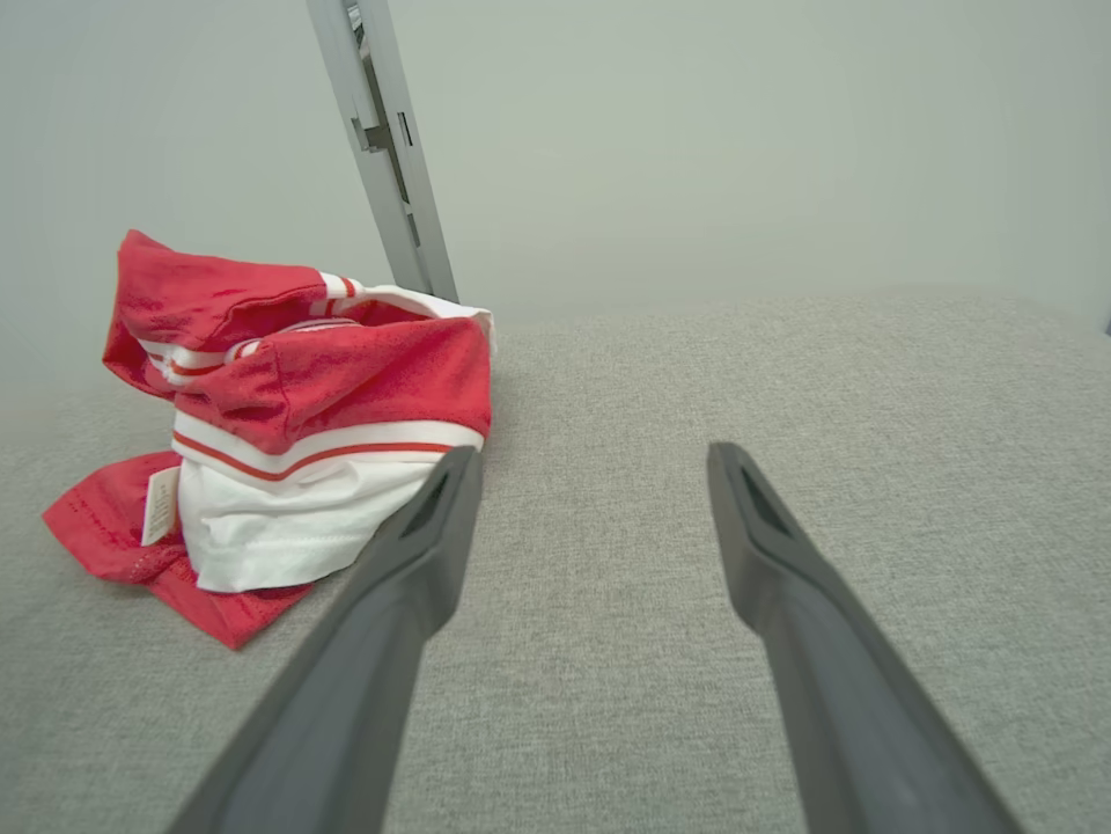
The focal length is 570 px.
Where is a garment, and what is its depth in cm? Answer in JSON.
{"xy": [319, 372], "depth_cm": 22.0}
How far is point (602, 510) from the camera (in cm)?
25.1
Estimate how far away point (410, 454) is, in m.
0.244
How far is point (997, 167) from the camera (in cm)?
66.8
